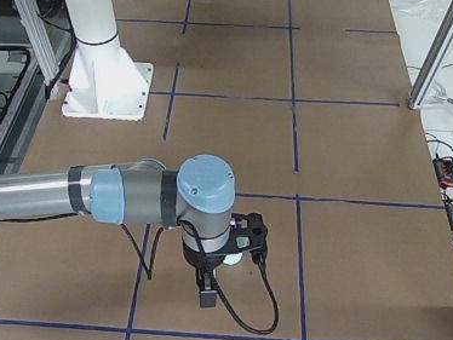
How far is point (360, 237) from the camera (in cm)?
116.6
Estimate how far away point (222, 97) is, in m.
1.47
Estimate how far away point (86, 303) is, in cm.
106.1
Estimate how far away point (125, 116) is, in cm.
140.9
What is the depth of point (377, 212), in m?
1.22
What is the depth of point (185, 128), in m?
1.40
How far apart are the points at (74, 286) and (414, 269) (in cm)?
84.1
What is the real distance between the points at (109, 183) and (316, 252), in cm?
69.9
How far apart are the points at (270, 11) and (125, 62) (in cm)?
71.0
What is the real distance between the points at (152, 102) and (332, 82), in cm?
61.2
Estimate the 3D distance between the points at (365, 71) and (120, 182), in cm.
124.1
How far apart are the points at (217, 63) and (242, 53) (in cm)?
11.2
